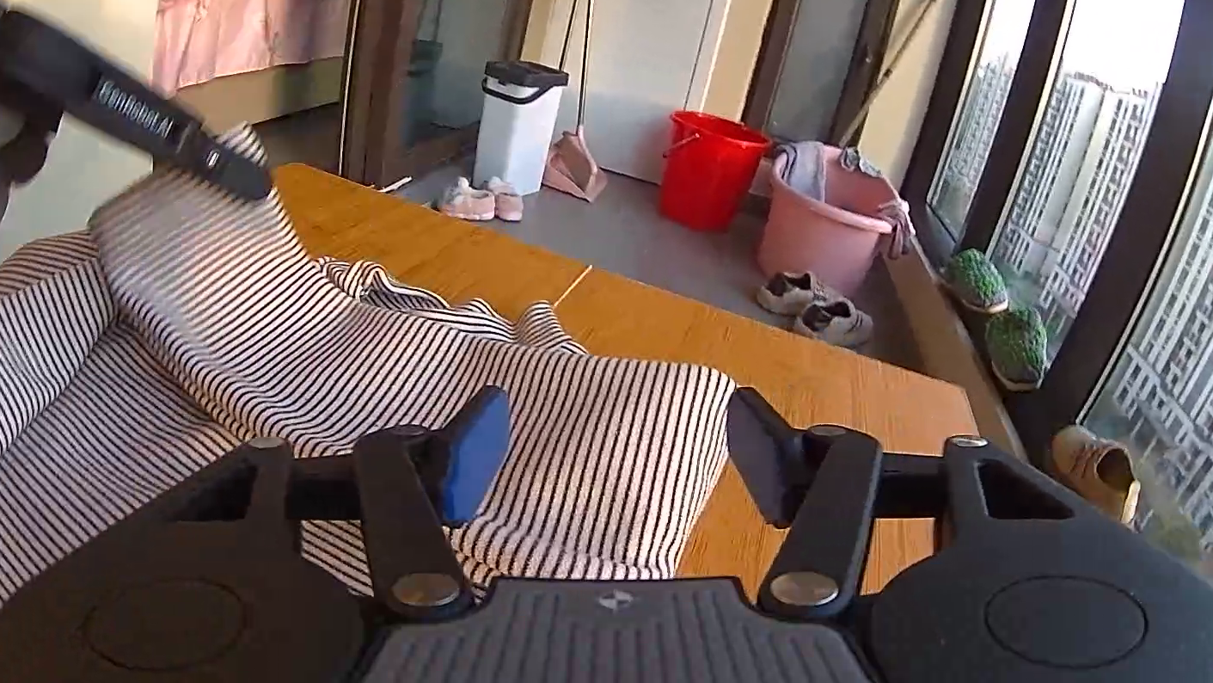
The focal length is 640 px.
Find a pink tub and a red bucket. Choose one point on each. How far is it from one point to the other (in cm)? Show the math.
Pink tub: at (831, 225), depth ≈ 165.4 cm
Red bucket: at (711, 165), depth ≈ 196.4 cm
Offset across the image ≈ 34.6 cm
Depth offset = 196.4 − 165.4 = 31.0 cm
Distance = √(offset across the image² + depth offset²) = √(34.6² + 31.0²) = 46.5 cm
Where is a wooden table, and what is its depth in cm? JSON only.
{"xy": [848, 397], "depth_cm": 35.3}
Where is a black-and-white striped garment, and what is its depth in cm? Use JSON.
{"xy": [281, 354], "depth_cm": 23.0}
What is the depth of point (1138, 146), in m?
0.870
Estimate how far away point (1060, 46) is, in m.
1.232
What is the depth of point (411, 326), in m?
0.265
